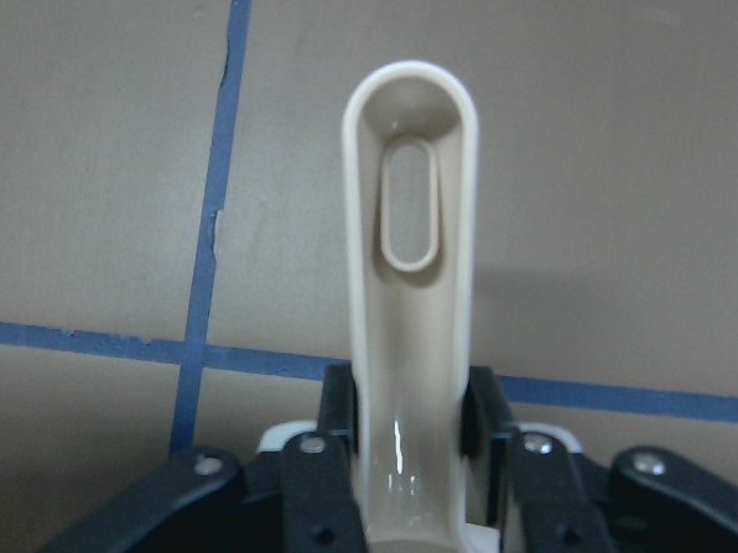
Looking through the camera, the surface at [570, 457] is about 102 mm away.
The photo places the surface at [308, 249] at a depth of 255 mm.
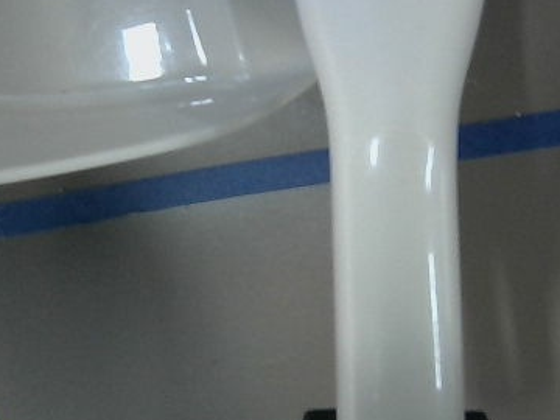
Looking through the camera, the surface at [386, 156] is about 126 mm away.
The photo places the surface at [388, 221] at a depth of 126 mm.
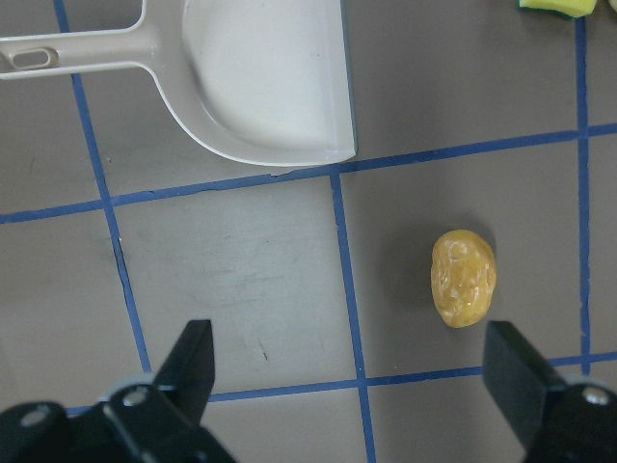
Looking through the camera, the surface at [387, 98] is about 447 mm away.
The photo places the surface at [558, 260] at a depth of 451 mm.
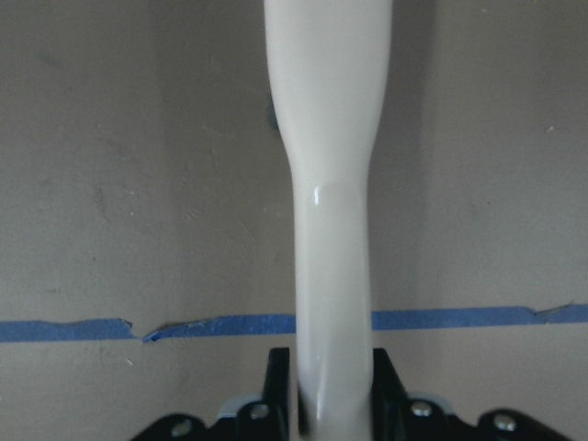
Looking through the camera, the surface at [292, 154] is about 132 mm away.
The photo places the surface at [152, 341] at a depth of 194 mm.
